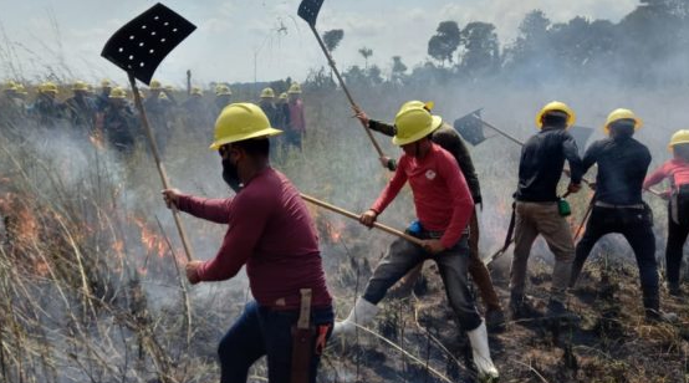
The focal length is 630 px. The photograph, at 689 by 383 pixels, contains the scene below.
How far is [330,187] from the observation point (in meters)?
8.72

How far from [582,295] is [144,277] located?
4.17m

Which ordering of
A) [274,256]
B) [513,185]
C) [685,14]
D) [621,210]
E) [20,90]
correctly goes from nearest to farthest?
[274,256] < [621,210] < [20,90] < [513,185] < [685,14]

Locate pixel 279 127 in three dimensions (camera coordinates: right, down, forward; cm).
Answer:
(-117, -114, 1110)

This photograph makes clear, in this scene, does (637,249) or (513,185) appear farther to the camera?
(513,185)

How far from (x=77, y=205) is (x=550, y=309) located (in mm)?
4195

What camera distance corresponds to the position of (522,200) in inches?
229

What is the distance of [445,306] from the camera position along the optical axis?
5.79 m

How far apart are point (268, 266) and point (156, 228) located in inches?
139

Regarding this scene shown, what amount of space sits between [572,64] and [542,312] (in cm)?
1716

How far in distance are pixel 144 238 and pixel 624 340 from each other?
4170 millimetres

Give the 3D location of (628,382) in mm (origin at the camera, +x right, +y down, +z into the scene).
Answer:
(1935, 1307, 4544)

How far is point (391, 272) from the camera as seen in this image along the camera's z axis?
4567 millimetres

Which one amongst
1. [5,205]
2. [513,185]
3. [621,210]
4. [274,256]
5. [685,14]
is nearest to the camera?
[274,256]

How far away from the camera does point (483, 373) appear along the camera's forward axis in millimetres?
4405

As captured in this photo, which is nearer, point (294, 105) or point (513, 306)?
point (513, 306)

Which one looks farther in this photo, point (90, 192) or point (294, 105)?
point (294, 105)

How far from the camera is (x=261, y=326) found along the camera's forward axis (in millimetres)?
2915

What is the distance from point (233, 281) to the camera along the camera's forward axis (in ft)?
19.4

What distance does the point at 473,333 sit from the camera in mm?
4520

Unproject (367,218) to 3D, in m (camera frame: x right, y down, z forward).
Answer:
(0.16, 0.19, 4.50)

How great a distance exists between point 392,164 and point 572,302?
7.22 feet

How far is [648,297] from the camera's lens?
5.75 m
